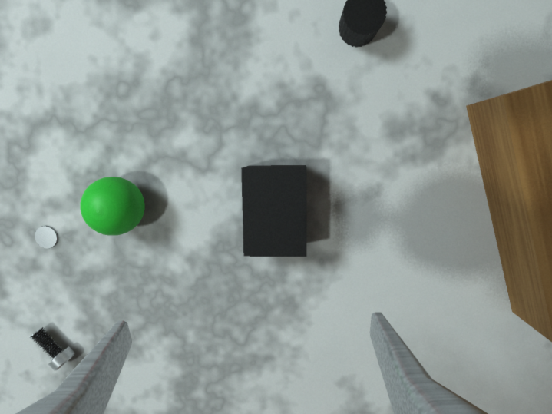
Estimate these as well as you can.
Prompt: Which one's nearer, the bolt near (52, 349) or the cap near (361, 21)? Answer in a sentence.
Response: Between the bolt near (52, 349) and the cap near (361, 21), the lens is nearest to the cap.

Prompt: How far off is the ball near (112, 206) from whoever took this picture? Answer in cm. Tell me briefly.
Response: The ball near (112, 206) lies at roughly 24.7cm from the camera.

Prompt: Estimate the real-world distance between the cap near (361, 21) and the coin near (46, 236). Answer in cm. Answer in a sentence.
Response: Measured in 3D, the distance from the cap near (361, 21) to the coin near (46, 236) is 28.4cm.

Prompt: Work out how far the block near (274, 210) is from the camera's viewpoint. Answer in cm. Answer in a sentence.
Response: The image puts the block near (274, 210) at a depth of 24.5cm.

